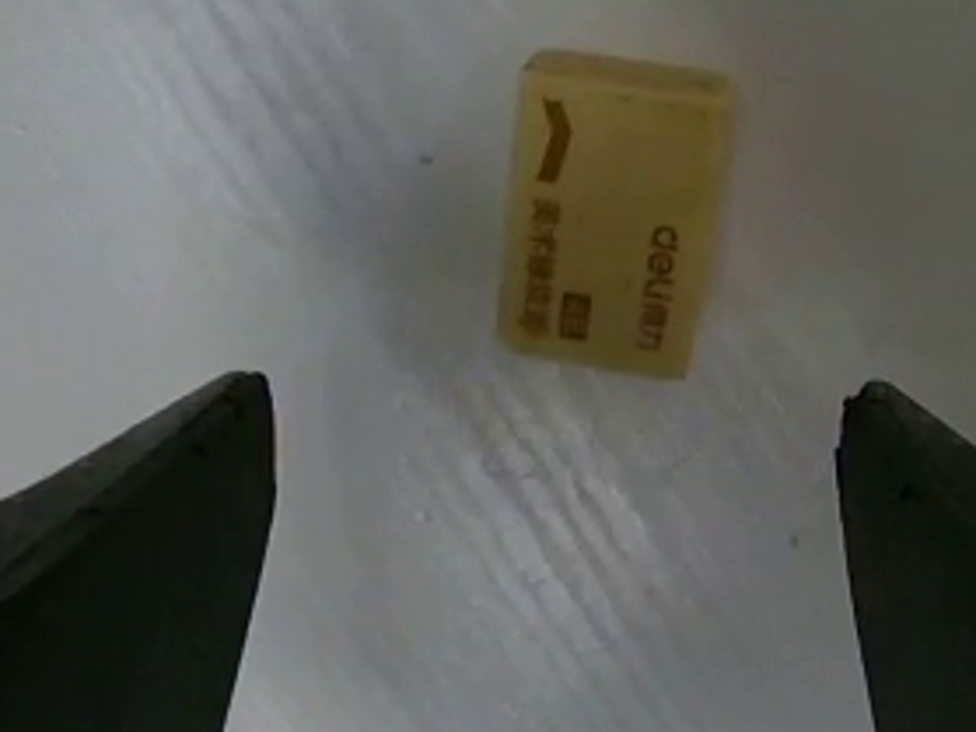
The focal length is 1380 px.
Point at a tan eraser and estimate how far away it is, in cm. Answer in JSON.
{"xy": [624, 204], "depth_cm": 14.3}
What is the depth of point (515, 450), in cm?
16.8
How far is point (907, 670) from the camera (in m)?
0.114
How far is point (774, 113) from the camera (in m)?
0.148
